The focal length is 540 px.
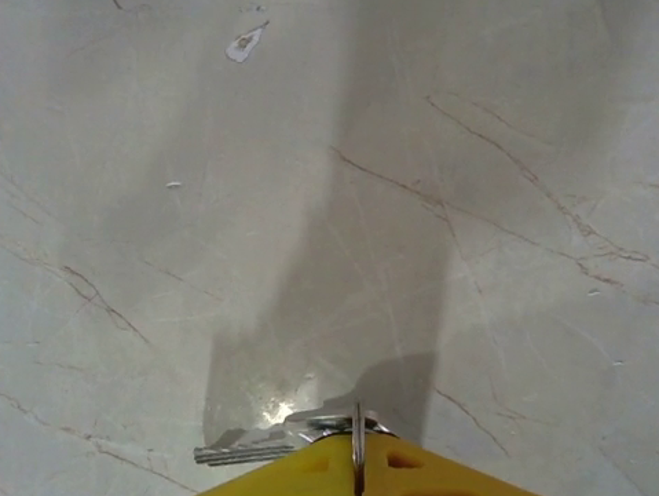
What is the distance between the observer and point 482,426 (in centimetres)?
9.9

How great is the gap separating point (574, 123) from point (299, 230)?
0.057 metres

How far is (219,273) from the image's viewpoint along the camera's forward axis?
122 millimetres

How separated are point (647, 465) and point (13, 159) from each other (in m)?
0.163

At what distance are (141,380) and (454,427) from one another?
0.075m

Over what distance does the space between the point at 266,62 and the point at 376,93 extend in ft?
0.088

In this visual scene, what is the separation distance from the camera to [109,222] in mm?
134

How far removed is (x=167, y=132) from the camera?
5.05 inches

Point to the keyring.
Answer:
(358, 426)

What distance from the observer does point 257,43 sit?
4.70 inches

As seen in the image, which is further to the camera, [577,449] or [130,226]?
[130,226]

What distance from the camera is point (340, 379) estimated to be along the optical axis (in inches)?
4.34

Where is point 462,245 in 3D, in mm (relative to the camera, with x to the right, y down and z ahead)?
(25, 0, 101)

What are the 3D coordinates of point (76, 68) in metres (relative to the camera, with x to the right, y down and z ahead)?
(-0.064, -0.045, 0.139)

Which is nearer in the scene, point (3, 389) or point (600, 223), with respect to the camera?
point (600, 223)

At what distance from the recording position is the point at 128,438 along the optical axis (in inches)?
5.15

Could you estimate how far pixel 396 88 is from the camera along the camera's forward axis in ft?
0.352
